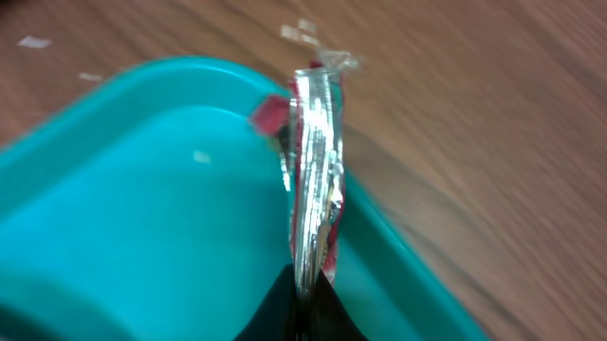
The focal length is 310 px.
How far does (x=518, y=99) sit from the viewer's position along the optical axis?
140 millimetres

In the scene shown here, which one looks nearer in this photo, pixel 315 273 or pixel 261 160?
pixel 315 273

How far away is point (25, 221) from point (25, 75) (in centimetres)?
6.6

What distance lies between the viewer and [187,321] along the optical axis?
116 mm

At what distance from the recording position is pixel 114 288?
118mm

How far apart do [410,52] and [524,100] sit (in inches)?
2.22

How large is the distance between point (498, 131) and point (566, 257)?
0.059 metres

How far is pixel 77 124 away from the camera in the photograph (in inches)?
4.65

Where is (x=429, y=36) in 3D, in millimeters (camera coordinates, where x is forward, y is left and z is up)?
(145, -61, 63)

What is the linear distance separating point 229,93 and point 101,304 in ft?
0.315

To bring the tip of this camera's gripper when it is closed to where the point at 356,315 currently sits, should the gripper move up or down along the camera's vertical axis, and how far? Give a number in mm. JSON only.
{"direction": "down", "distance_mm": 21}

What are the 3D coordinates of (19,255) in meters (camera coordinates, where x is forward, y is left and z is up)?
(0.120, 0.111, -0.034)

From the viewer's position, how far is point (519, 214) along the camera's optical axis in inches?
5.09

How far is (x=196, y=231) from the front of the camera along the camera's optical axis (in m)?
0.123

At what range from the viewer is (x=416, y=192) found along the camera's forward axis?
13.0 cm

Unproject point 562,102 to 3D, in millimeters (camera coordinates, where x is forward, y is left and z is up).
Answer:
(140, -120, 31)

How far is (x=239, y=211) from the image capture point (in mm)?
124

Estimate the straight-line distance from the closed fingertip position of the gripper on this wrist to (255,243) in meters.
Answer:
0.033

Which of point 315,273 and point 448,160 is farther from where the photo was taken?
point 448,160

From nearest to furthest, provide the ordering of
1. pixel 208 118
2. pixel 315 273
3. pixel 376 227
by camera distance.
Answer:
pixel 315 273 < pixel 376 227 < pixel 208 118

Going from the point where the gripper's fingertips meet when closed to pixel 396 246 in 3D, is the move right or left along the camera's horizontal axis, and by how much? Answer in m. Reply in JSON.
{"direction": "right", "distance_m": 0.034}

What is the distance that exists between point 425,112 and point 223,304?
0.117 metres

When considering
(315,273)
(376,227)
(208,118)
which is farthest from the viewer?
(208,118)

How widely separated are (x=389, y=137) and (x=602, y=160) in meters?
0.095

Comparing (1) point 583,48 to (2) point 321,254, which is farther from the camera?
(1) point 583,48

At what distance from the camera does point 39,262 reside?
119 mm

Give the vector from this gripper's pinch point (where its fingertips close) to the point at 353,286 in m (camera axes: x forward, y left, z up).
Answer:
(0.025, -0.021, -0.011)
